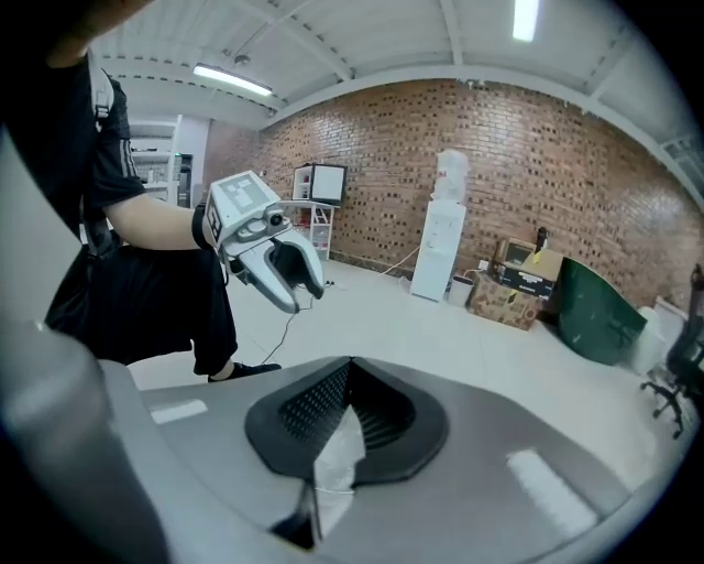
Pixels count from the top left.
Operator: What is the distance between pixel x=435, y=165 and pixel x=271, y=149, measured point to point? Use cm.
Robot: 290.9 cm
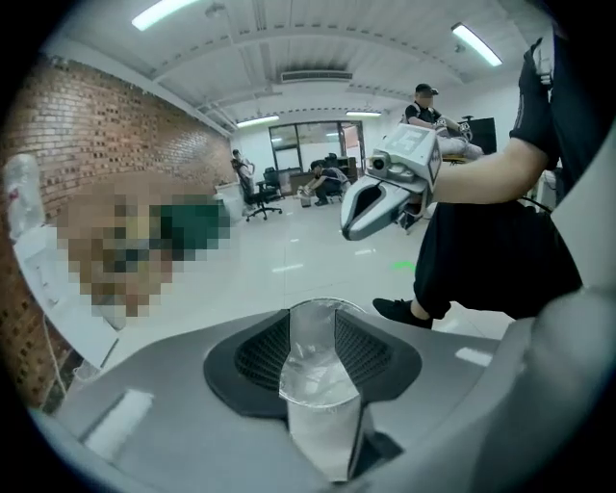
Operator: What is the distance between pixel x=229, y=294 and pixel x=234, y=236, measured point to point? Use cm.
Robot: 123.1 cm
